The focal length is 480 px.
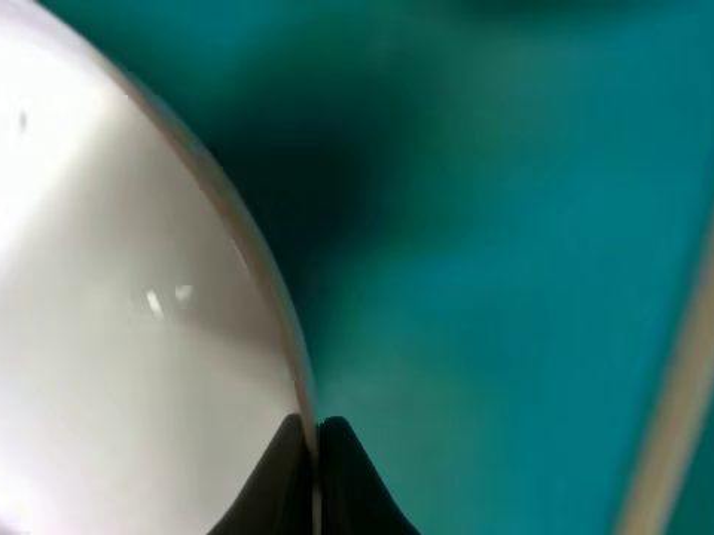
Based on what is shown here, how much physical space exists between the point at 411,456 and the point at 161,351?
0.280 feet

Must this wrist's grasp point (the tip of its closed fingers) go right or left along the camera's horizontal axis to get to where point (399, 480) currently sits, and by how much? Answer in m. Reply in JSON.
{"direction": "right", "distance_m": 0.022}

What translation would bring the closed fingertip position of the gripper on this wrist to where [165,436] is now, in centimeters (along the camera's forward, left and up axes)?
(3.7, 4.5, -1.3)

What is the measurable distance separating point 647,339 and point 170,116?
14.7 centimetres

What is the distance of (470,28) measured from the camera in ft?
0.402

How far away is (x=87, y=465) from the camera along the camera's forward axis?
0.136 meters

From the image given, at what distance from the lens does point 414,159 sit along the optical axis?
13.2 cm

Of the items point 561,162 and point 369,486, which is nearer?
point 369,486

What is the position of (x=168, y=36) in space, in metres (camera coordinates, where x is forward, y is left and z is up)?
(0.125, 0.051, 0.062)

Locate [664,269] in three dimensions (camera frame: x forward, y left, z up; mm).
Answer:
(137, -82, -1)

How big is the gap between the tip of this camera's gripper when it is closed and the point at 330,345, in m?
0.054

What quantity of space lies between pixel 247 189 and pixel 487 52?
0.072 metres

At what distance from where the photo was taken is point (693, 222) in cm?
13.3

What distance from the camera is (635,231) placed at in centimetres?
13.5

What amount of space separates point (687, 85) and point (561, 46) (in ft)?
0.105

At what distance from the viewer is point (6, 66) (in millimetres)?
117

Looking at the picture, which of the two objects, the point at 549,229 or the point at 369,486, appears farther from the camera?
the point at 549,229

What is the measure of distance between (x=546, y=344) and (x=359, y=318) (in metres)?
0.055

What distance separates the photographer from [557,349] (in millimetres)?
145

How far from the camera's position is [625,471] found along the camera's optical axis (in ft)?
0.507

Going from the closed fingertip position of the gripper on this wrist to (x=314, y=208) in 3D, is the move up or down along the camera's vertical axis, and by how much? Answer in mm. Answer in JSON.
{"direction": "up", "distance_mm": 51}

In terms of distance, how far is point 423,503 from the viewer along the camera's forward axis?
0.162 m

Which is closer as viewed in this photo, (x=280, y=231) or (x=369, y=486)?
(x=369, y=486)

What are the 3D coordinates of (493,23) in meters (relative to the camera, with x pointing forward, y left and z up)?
(0.122, -0.033, 0.061)

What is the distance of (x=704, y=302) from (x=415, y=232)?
8.0 centimetres
